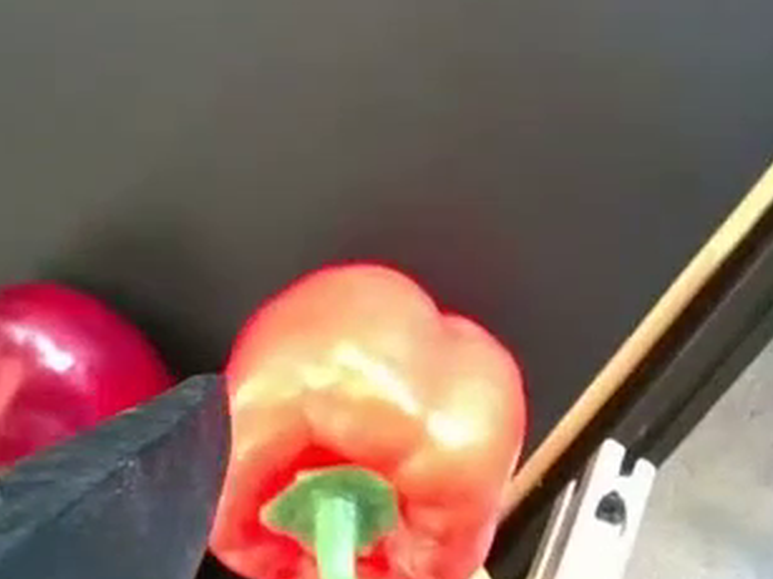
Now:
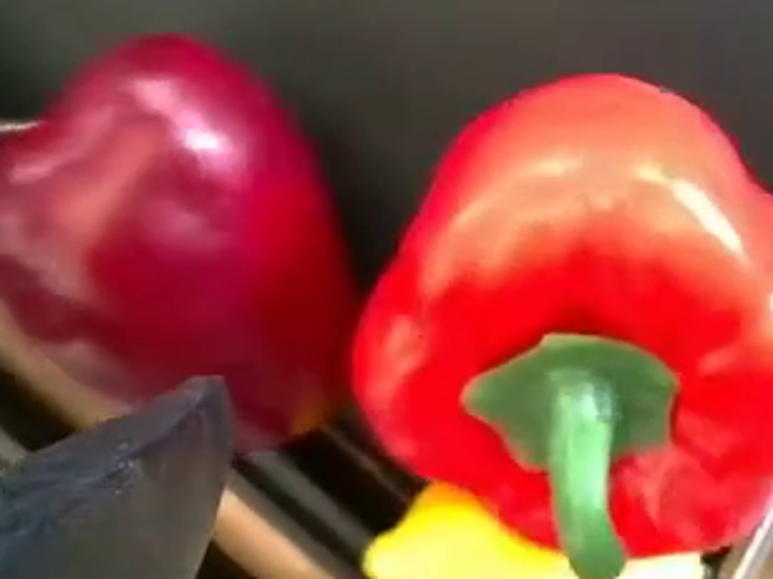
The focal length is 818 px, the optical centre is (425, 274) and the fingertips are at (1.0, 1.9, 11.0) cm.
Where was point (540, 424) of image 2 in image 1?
[312, 530]
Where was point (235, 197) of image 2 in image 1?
[85, 401]
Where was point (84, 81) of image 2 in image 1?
out of view
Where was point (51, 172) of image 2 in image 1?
out of view
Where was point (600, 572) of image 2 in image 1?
out of view
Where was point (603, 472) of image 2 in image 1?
[351, 554]
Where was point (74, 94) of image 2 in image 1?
out of view
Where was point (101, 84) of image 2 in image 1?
out of view
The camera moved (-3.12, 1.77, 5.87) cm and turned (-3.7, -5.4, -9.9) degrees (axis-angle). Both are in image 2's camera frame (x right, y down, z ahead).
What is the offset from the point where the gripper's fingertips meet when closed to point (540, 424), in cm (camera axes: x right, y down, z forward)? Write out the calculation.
Match in image 1: (312, 530)
Lens distortion: small
With the camera's turn undone = (312, 530) rotated by (3.7, 5.4, 9.9) degrees = (354, 455)
Parallax in x = 354 - 540 = -186 px
Pixels from centre = 354 - 425 = -71 px
Depth = (focal length * move right - pixels from centre * move ahead) / parallax = (818 * (-3.12) - (-71) * 5.87) / (-186) = (-2552.16 - (-416.77)) / (-186) = -2135.39 / (-186) = 11.5 cm
Right of the camera = (x - centre x) * depth / focal length = (540 - 425) * 11.5 / 818 = 1.6 cm
Down from the camera = (y - centre y) * depth / focal length = (424 - 274) * 11.5 / 818 = 2.1 cm
From the fingertips = (right, down, depth) - fingertips = (1.6, 2.1, 11.5) - (1.0, 1.9, 11.0) = (0.6, 0.2, 0.5) cm
Between the fingers? yes
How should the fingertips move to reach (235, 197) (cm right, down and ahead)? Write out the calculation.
Match in image 1: (85, 401)
Lens distortion: small
With the camera's turn undone = (85, 401) rotated by (3.7, 5.4, 9.9) degrees = (162, 293)
Parallax in y = 293 - 197 = 96 px
Pixels from centre = 293 - 274 = 19 px
Depth = (focal length * move down - pixels from centre * move ahead) / parallax = (818 * 1.77 - 19 * 5.87) / 96 = (1447.86 - 111.53) / 96 = 1336.33 / 96 = 13.9 cm
Right of the camera = (x - centre x) * depth / focal length = (235 - 425) * 13.9 / 818 = -3.2 cm
Down from the camera = (y - centre y) * depth / focal length = (197 - 274) * 13.9 / 818 = -1.3 cm
From the fingertips = (right, down, depth) - fingertips = (-3.2, -1.3, 13.9) - (1.0, 1.9, 11.0) = (-4.2, -3.2, 2.9) cm
Between the fingers? no
